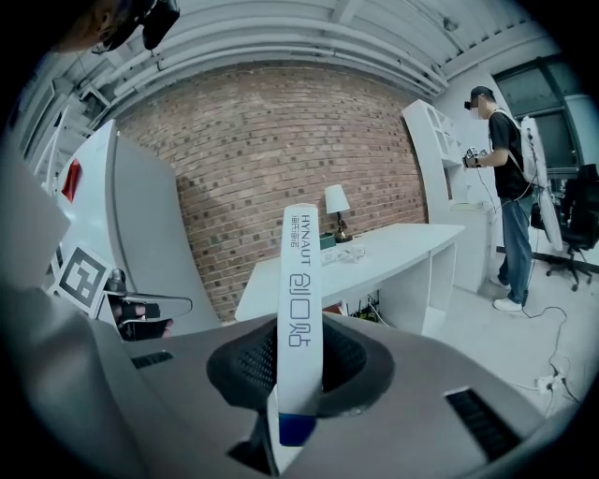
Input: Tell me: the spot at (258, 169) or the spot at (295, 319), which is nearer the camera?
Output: The spot at (295, 319).
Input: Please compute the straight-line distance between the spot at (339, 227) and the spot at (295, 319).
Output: Approx. 98.8 centimetres.
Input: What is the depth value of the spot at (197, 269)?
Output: Approx. 82.0 centimetres.
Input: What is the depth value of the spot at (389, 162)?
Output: Approx. 118.0 centimetres.
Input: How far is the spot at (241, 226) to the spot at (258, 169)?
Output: Approx. 41.9 centimetres.
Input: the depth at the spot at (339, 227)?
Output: Approx. 101.2 centimetres.
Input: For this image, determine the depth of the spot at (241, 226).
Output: Approx. 92.7 centimetres.
